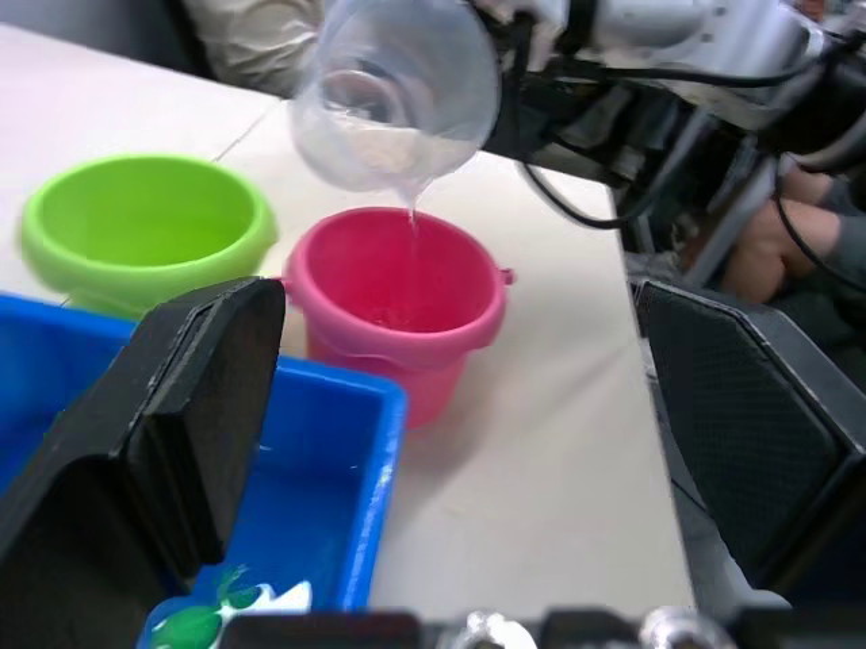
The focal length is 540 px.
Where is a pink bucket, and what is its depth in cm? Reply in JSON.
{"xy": [398, 298], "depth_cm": 33.6}
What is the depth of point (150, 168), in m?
0.31
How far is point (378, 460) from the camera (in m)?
0.22
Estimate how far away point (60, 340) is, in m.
0.24
